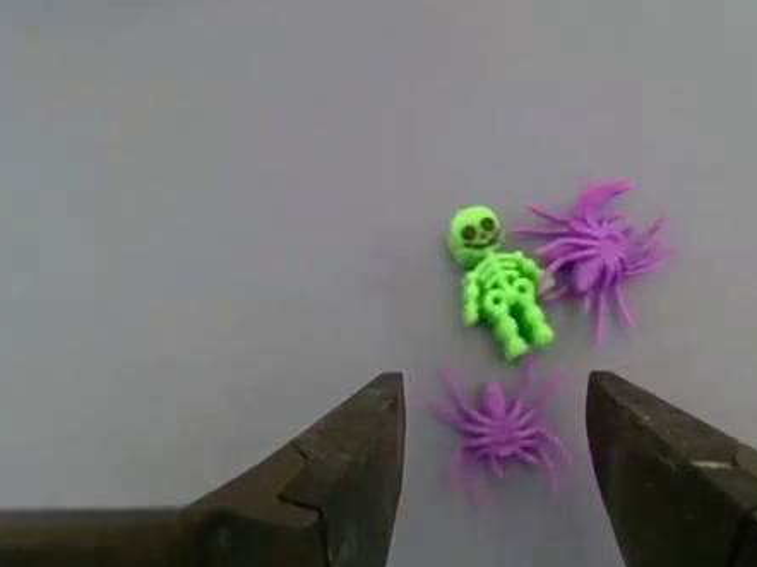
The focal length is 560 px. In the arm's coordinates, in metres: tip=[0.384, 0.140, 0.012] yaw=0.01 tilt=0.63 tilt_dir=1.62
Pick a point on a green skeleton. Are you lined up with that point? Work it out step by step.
Green skeleton: at (499, 292)
Where the gripper would land, going straight down: (502, 407)
Offset right in the image ≈ -0.001 m
Offset up in the image ≈ 0.024 m
Image right, in the arm's axes = (cos(yaw), sin(yaw)) = (cos(0.01), sin(0.01)) = (1.000, 0.010)
Image up, in the arm's axes = (-sin(yaw), cos(yaw)) = (-0.010, 1.000)
Move = offset right * image right + offset up * image up = -0.001 * (1.000, 0.010) + 0.024 * (-0.010, 1.000) = (-0.001, 0.024) m
Target = tip + move = (0.384, 0.140) + (-0.001, 0.024) = (0.383, 0.164) m
Length of the move = sqrt((-0.001)^2 + 0.024^2) = 0.024 m
Lined up (within 0.02 m)? 0.024 >= 0.02, so no
